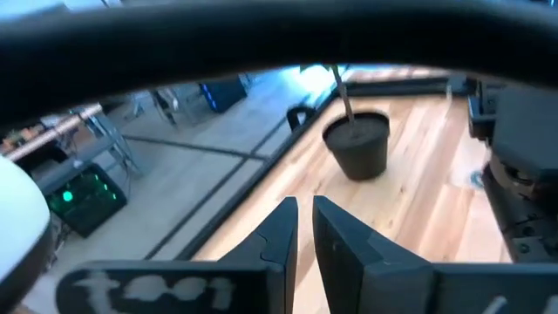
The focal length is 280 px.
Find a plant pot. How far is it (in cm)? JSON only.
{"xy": [355, 142], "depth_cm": 48.2}
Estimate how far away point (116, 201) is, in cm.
267.9
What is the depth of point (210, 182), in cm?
249.2
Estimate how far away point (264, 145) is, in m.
2.68
